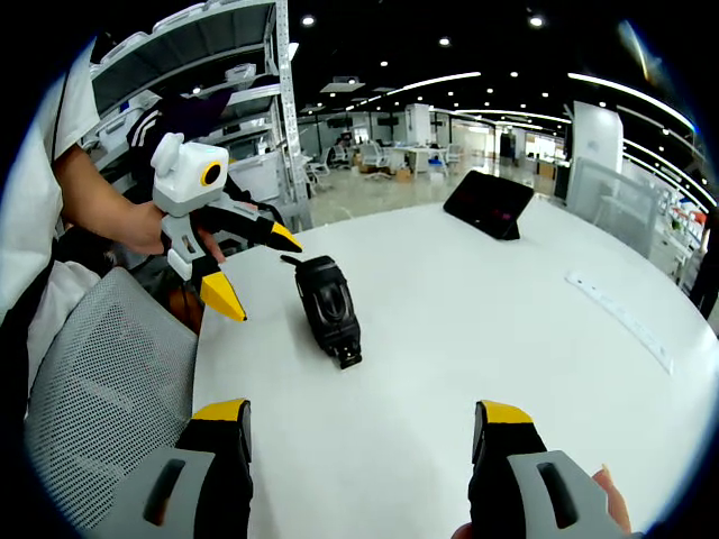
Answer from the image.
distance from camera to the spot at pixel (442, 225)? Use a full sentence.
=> The spot at pixel (442, 225) has a depth from the camera of 20.9 in.
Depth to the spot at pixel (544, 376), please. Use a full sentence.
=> The spot at pixel (544, 376) lies at roughly 7.1 in from the camera.
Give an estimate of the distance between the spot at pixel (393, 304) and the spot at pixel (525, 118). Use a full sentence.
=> The distance separating the spot at pixel (393, 304) and the spot at pixel (525, 118) is roughly 273.1 in.
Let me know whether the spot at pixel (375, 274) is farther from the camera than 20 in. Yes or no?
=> no
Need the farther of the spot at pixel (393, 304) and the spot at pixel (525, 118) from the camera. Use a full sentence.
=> Of the two, the spot at pixel (393, 304) and the spot at pixel (525, 118), the farther is the spot at pixel (525, 118).
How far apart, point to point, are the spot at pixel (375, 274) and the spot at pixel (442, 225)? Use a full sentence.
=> A straight line from the spot at pixel (375, 274) to the spot at pixel (442, 225) would be 10.2 in long.
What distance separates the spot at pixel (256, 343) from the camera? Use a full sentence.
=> The camera's distance to the spot at pixel (256, 343) comes out to 10.8 in.
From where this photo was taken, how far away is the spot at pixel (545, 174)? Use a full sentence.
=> The camera is separated from the spot at pixel (545, 174) by 147.3 in.
